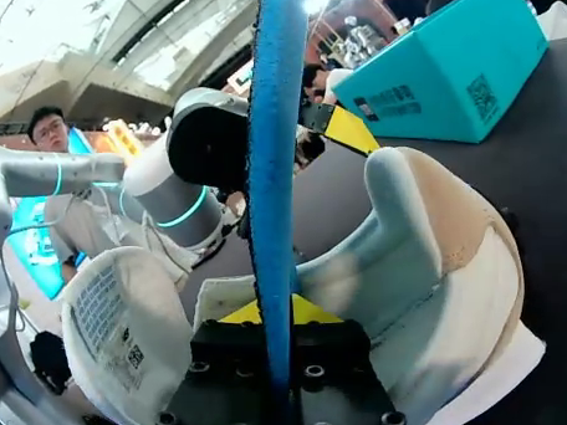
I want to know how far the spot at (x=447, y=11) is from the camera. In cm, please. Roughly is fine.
18 centimetres
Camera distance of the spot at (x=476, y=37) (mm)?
186 millimetres
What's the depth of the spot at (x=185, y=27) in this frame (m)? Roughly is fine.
4.68 metres
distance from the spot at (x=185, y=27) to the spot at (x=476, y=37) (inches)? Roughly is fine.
258 inches
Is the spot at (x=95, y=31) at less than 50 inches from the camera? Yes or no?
no
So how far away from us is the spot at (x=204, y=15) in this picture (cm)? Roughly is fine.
466 centimetres
